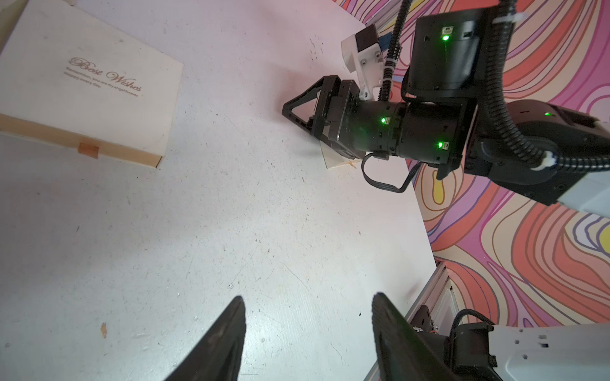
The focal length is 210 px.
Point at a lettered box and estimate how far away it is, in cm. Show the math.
Location: (89, 83)
Edges: (72, 147), (101, 22)
Apparent size = √((101 - 72)² + (147 - 22)²) = 128 px
Actual size ≈ 9.3 cm
Depth = focal length × actual size / apparent size = 210 × 9.3 / 128 = 15.3 cm
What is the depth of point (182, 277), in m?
0.193
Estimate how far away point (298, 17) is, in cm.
41.8
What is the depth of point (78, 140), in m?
0.152
